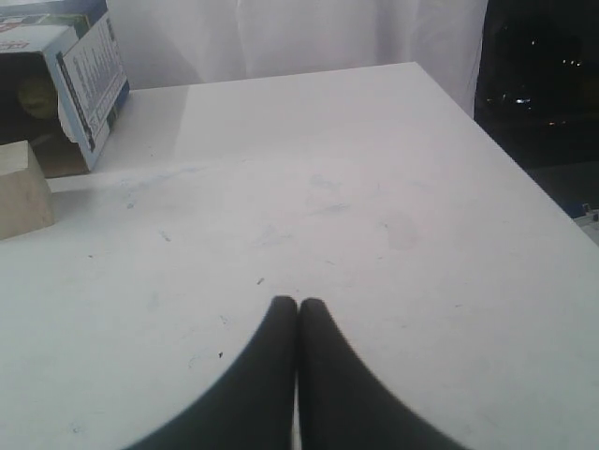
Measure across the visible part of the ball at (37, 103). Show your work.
True size ≈ 4.5 cm
Edges: (34, 75), (40, 119)
Size in pixels = sqrt((40 - 34)^2 + (119 - 75)^2) = 44 px
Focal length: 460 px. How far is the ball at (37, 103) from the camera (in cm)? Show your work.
Depth = focal length * true size / size in pixels = 460 * 4.5 / 44 = 47.0 cm
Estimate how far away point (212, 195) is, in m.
0.474
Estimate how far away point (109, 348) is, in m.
0.327
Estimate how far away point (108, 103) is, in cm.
60.3
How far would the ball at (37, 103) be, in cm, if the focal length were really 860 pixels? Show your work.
Depth = focal length * true size / size in pixels = 860 * 4.5 / 44 = 88.0 cm
